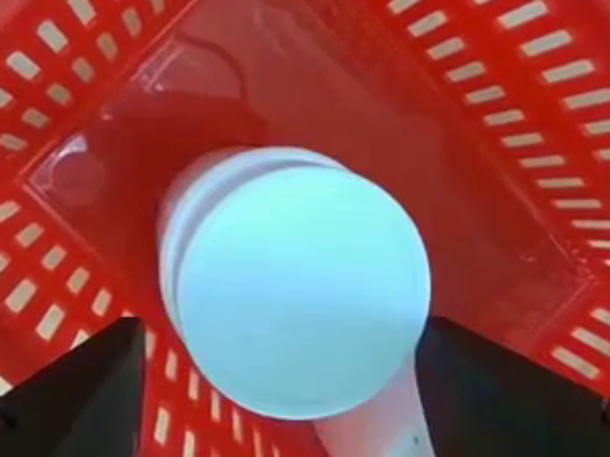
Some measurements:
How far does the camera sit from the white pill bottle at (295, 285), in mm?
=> 97 mm
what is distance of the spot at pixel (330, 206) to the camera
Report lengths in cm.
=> 9.7 cm
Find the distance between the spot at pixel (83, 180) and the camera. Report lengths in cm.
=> 15.2 cm
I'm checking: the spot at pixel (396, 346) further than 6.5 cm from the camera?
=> yes
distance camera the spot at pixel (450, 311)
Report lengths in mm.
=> 179 mm
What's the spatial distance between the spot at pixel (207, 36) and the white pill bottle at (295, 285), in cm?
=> 8.1 cm
